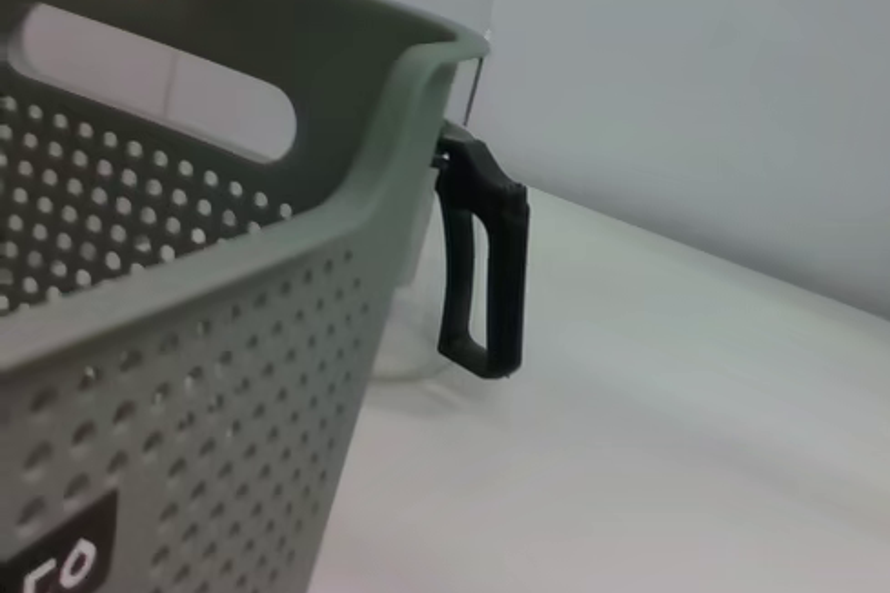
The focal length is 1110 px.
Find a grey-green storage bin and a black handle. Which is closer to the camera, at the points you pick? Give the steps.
Grey-green storage bin: at (195, 290), depth ≈ 19.3 cm
Black handle: at (475, 188), depth ≈ 49.9 cm
Compare the depths: 19.3 < 49.9
Closer: grey-green storage bin
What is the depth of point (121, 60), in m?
0.554
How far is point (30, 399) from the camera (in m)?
0.171
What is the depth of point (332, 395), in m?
0.295
